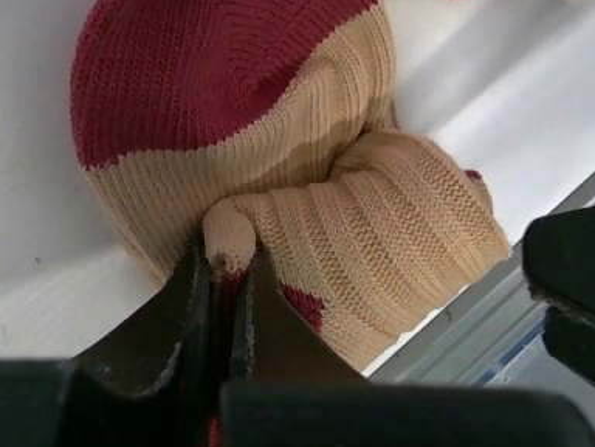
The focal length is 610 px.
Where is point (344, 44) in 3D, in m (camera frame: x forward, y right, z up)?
(0.141, 0.011, 0.042)

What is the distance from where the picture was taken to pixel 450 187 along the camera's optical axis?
14.2cm

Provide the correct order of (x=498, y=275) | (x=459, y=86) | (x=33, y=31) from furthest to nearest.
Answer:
(x=498, y=275) > (x=459, y=86) > (x=33, y=31)

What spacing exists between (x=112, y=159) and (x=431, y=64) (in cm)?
10.2

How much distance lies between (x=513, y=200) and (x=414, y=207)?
0.410 feet

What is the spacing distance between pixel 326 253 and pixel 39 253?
0.221 feet

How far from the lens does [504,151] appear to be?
0.23 metres

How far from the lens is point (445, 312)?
0.27 m

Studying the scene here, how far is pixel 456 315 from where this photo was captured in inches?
10.92

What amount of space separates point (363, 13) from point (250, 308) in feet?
0.25

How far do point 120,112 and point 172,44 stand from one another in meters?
0.02

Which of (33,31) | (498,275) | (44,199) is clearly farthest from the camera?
(498,275)

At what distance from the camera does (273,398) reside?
3.4 centimetres

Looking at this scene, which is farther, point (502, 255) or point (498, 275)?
point (498, 275)

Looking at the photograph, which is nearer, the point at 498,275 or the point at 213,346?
the point at 213,346

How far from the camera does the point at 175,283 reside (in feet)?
0.37

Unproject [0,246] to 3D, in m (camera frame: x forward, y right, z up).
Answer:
(0.133, -0.067, -0.005)

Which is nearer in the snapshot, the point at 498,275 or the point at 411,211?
the point at 411,211

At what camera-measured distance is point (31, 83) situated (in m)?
0.12

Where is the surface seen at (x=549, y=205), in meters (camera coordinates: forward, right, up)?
(0.271, 0.109, 0.008)

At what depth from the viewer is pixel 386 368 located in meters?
0.27

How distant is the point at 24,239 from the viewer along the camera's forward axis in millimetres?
135
